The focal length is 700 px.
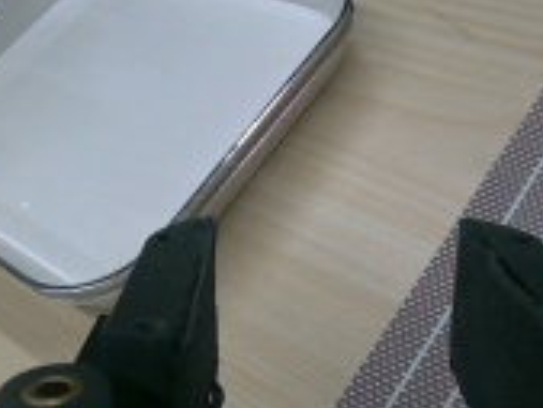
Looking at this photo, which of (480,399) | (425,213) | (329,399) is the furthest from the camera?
(425,213)

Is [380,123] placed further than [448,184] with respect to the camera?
Yes

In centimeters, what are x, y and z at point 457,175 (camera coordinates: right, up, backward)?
(5.8, 0.9, -21.6)

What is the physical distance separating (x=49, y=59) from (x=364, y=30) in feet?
0.426

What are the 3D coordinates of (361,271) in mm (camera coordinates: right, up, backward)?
(26, -20, -204)

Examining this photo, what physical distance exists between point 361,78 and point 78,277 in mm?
118

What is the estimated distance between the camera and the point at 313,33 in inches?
10.19

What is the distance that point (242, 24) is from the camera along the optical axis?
27.3 cm

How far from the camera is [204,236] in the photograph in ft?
0.313

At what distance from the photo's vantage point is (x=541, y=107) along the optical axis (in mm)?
223

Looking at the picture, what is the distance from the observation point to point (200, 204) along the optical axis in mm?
203

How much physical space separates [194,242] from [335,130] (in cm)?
15.2

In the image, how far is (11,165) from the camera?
0.260m

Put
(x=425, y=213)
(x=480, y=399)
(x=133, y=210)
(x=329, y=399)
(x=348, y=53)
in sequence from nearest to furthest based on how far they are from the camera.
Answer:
(x=480, y=399) → (x=329, y=399) → (x=425, y=213) → (x=133, y=210) → (x=348, y=53)

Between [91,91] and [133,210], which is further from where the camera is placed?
[91,91]

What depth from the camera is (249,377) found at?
19.4cm

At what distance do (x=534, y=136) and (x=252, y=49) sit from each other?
0.107m

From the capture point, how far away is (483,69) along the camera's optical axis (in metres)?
0.238

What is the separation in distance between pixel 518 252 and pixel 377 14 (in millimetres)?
197

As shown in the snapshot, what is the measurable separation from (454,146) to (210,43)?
10.5 centimetres

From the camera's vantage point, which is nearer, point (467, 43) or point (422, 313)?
point (422, 313)

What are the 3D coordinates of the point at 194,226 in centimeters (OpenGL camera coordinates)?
(-1.1, -0.3, -9.8)

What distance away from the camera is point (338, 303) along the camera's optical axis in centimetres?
20.0
